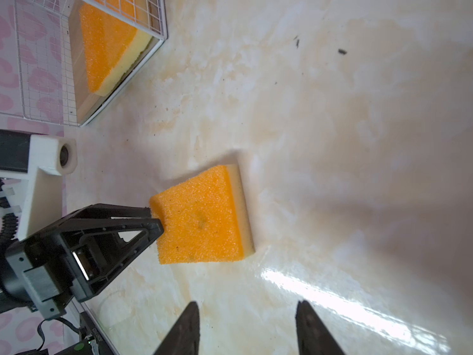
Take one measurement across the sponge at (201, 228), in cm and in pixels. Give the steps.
Actual size ≈ 6.8 cm
Opposite edges: (192, 178), (207, 261)
Size in pixels = √((207 − 192)² + (261 − 178)²) = 84 px
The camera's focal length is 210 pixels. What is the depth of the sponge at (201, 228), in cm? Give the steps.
Distance from the camera = focal length × actual size / size in pixels = 210 × 6.8 / 84 = 17.0 cm
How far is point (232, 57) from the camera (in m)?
0.174
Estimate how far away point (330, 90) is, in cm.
12.7
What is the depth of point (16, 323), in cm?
56.4
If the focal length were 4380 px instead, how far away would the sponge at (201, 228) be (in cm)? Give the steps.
Distance from the camera = focal length × actual size / size in pixels = 4380 × 6.8 / 84 = 354.6 cm
